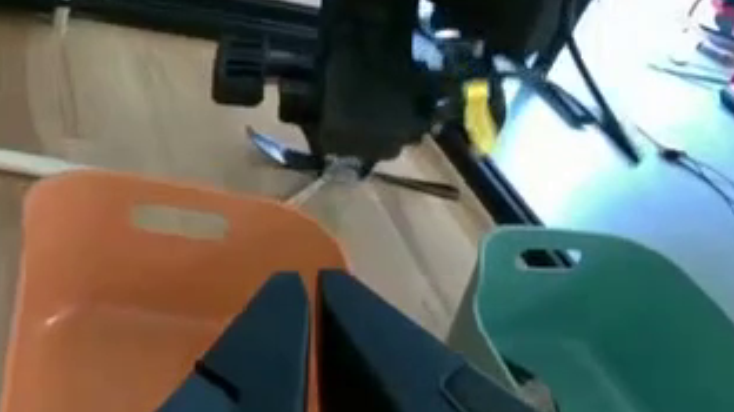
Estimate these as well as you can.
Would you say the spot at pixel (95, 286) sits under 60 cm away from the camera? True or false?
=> True.
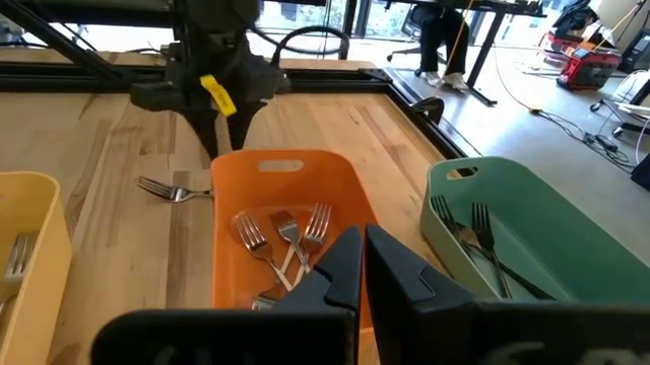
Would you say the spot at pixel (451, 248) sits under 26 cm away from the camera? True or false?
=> False.
